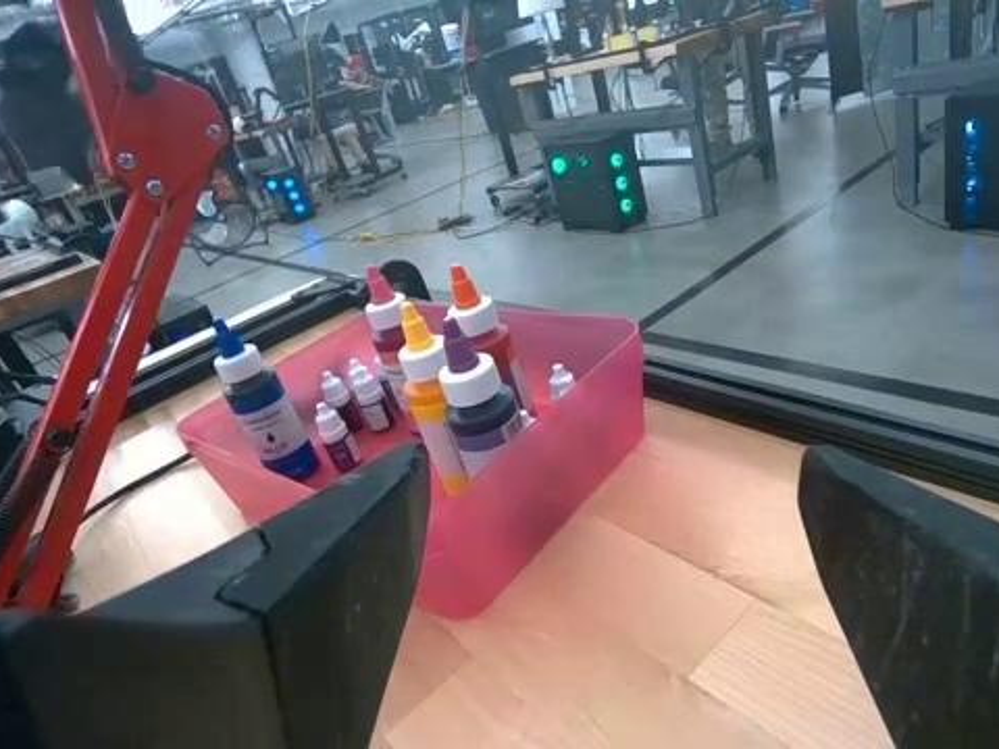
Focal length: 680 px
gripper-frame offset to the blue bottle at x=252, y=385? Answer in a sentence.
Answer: You'd move 0.191 meters to the left, 0.087 meters down and 0.269 meters forward.
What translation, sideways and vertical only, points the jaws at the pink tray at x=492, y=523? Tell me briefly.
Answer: Approximately 0.042 meters to the left and 0.113 meters down.
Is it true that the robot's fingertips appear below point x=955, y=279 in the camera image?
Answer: Yes.
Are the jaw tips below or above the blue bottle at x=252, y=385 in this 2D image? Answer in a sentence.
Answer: In the 2D image, the jaw tips are below the blue bottle at x=252, y=385.
